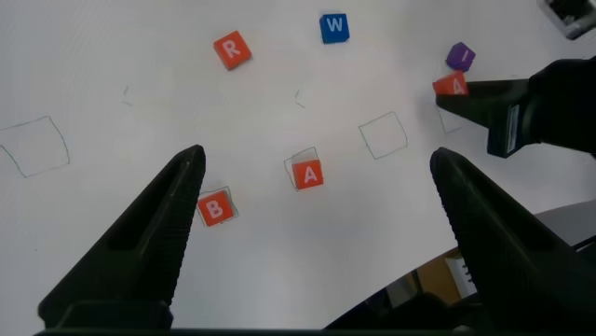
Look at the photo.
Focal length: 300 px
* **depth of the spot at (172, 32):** 12.6 inches
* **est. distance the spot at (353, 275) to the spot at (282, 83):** 9.9 inches
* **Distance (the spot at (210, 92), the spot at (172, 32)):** 2.9 inches
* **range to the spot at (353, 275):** 14.9 inches
